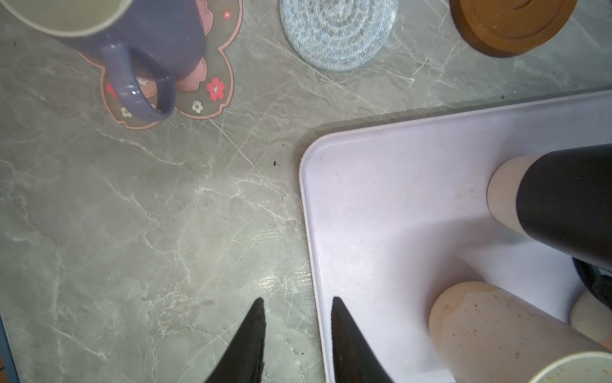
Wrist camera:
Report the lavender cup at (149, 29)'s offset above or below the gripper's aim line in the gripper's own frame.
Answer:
Up 10.9 cm.
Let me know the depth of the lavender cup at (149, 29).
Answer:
Roughly 12.7 cm.
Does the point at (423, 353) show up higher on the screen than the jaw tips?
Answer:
No.
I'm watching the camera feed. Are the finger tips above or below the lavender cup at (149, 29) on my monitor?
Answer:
Below.
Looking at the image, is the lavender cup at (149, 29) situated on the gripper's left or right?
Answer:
Left.
